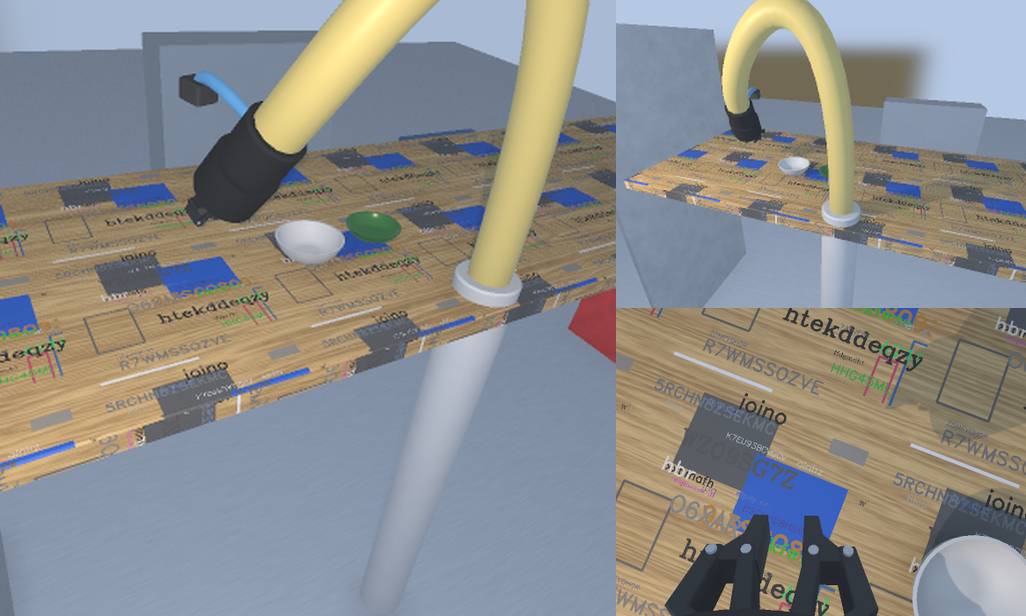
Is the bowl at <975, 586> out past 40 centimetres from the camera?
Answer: No
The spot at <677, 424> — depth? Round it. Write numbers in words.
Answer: Twenty-one centimetres
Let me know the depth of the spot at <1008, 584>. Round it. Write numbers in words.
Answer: Nineteen centimetres
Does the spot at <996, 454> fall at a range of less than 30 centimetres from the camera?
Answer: Yes
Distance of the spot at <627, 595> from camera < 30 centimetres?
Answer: Yes
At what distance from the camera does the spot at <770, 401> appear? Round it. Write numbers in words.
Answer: Twenty-one centimetres
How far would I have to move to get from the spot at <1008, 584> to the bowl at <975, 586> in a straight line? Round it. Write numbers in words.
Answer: Two centimetres
